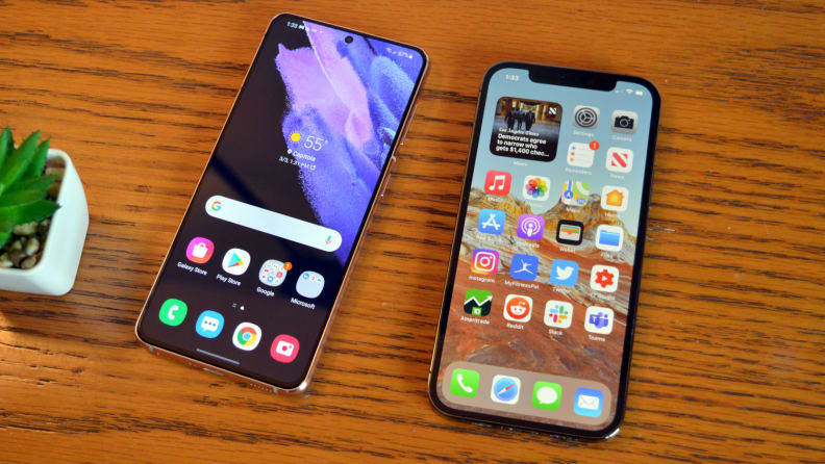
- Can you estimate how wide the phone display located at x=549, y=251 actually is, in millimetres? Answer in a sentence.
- A gripper closing on the phone display located at x=549, y=251 needs an opening of about 74 mm.
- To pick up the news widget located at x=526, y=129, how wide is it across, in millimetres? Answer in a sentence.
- The span of the news widget located at x=526, y=129 from edge to edge is 27 mm.
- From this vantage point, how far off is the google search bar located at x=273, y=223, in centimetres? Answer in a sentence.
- From where the picture was taken, the google search bar located at x=273, y=223 is about 40.1 cm away.
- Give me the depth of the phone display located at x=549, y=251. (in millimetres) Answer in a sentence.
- From the viewpoint of this photo, the phone display located at x=549, y=251 is 398 mm away.
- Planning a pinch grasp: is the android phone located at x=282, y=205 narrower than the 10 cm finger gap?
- Yes.
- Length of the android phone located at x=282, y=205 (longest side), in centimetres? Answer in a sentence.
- The overall length of the android phone located at x=282, y=205 works out to 14.9 cm.
